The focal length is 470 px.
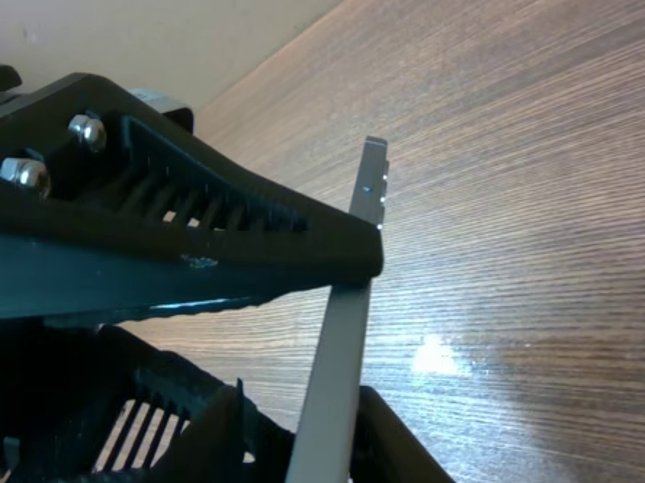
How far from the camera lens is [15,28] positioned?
629mm

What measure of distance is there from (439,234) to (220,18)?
43.5cm

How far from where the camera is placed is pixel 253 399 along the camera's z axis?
314 millimetres

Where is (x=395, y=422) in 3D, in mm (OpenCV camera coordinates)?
(12, 29, 76)

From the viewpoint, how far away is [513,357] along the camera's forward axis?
0.201 meters

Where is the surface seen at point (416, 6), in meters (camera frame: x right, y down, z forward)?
(0.076, -0.193, 0.387)

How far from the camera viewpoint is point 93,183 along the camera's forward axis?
9.0cm

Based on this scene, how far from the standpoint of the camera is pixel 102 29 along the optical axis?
602 millimetres

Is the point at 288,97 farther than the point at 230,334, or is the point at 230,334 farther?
the point at 288,97

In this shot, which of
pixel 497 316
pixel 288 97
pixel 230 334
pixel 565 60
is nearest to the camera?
pixel 497 316

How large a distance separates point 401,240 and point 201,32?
17.47 inches

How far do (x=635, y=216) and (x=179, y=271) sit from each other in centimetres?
18.8

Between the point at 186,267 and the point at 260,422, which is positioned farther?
the point at 260,422

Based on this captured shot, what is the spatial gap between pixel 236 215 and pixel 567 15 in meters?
0.259

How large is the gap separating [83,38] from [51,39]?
57mm

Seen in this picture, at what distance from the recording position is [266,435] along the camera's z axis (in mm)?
129

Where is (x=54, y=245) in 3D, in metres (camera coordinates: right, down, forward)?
(-0.038, 0.001, 0.064)

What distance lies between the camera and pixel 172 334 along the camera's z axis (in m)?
0.444

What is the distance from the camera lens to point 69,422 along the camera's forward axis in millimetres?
120

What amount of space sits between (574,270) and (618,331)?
30 mm

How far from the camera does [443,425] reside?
0.209m

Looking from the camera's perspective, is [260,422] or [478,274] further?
[478,274]

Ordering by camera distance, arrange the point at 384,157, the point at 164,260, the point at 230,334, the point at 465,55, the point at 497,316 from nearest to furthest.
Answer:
the point at 164,260 → the point at 384,157 → the point at 497,316 → the point at 465,55 → the point at 230,334
